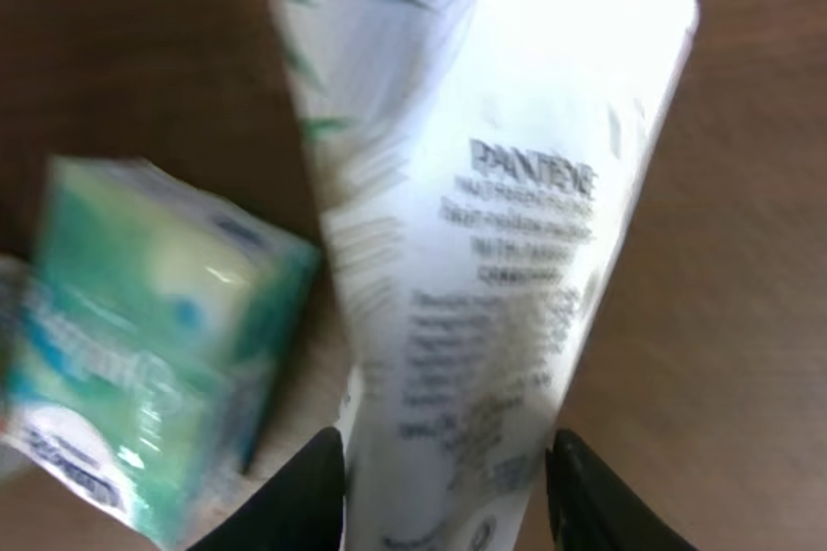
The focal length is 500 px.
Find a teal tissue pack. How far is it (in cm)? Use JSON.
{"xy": [167, 290], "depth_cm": 9.9}
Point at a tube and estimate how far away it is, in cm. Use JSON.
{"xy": [526, 83], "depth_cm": 8.9}
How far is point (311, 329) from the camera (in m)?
0.125
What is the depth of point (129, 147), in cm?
13.3
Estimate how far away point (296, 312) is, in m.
0.121
